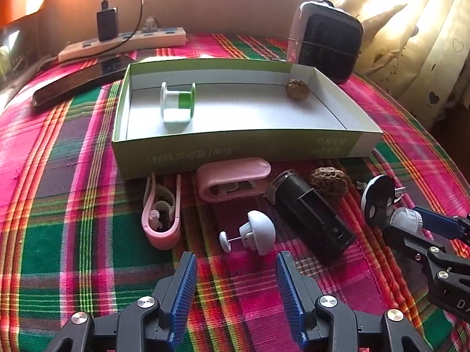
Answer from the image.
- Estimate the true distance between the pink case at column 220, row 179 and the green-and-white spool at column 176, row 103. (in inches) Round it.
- roughly 4 inches
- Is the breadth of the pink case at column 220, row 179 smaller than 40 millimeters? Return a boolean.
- true
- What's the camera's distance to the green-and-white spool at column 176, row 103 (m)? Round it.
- roughly 0.18 meters
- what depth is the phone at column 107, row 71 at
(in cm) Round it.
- roughly 24 centimeters
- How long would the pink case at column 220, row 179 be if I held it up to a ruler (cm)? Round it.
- roughly 4 centimeters
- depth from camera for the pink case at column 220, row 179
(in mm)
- roughly 138 millimeters
